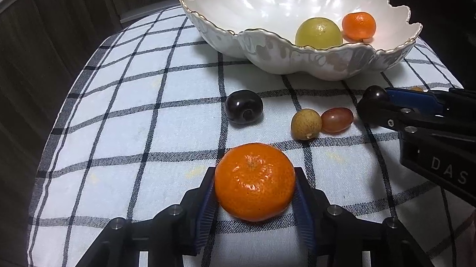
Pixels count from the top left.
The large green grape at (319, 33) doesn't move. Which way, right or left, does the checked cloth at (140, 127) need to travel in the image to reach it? right
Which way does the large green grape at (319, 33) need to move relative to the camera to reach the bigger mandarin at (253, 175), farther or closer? closer
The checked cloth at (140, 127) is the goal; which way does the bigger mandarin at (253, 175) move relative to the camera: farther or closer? farther
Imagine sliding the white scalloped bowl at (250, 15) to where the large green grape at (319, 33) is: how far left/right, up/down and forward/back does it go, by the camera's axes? 6.5 cm right, then 7.7 cm down, then 10.4 cm back
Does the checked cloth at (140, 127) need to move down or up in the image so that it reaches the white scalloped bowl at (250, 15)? up
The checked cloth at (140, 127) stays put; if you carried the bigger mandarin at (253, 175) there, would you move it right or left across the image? left
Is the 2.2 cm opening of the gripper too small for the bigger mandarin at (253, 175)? yes
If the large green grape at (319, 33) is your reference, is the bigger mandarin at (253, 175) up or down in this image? down
